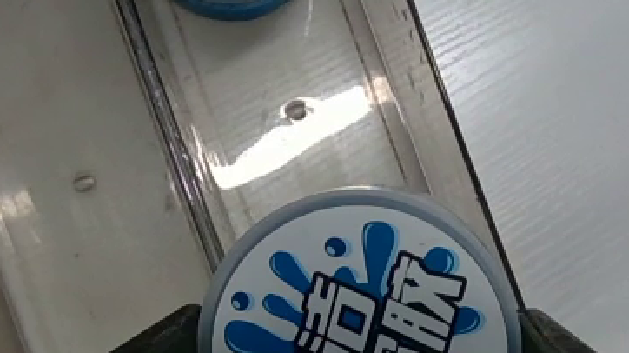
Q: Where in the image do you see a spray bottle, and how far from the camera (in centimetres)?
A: I don't see any spray bottle in this image.
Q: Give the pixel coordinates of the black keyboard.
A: I can't spot any black keyboard.
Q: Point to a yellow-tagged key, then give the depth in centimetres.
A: I don't see the yellow-tagged key anywhere in the frame.
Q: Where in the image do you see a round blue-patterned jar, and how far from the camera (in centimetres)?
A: (362,346), 12.9 cm
